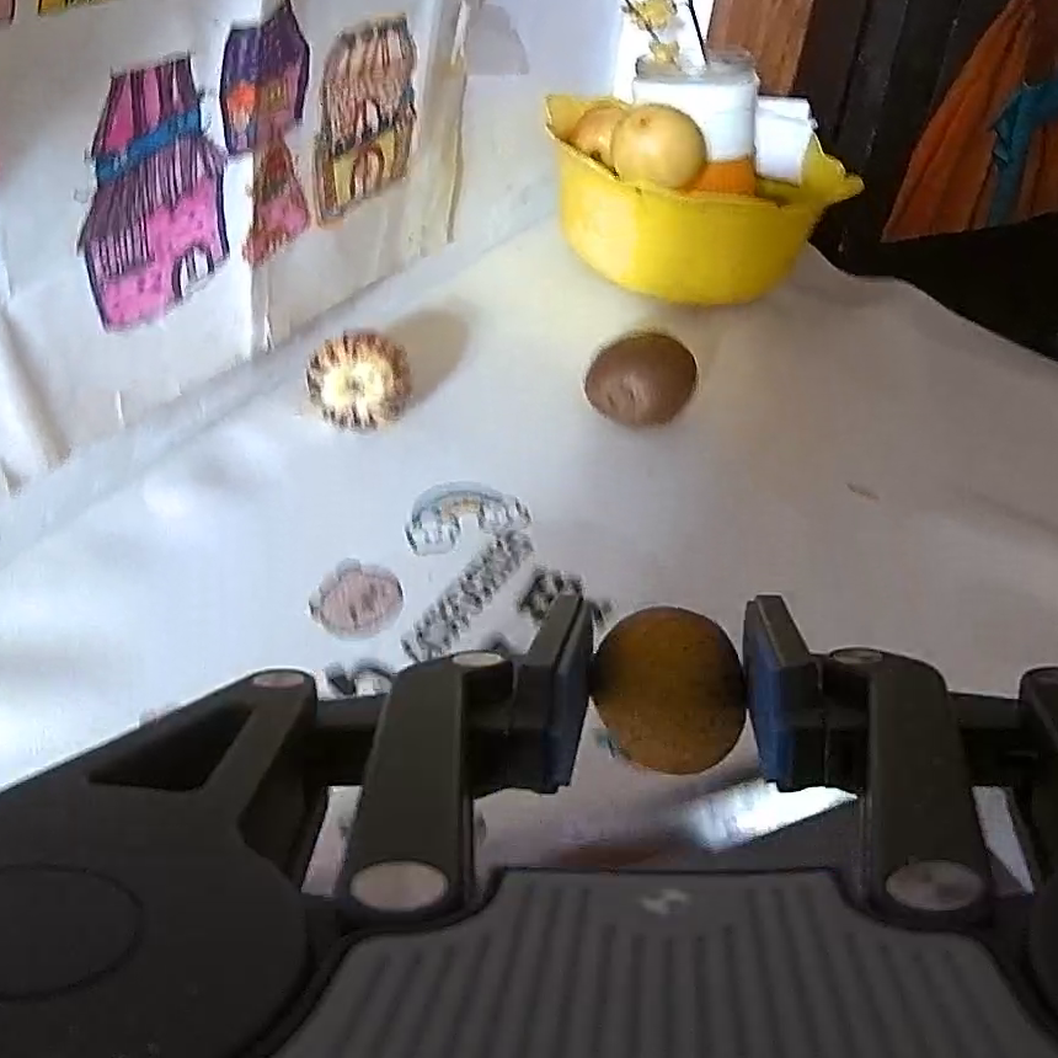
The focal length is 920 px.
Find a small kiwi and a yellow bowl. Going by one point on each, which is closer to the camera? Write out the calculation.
Small kiwi: at (641, 377), depth ≈ 46.7 cm
Yellow bowl: at (661, 244), depth ≈ 56.1 cm
Depths: 46.7 < 56.1
Answer: small kiwi
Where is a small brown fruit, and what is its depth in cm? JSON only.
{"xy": [668, 688], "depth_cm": 12.2}
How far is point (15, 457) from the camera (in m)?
0.285
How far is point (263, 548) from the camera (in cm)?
36.2
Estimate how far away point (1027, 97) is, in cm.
109.0
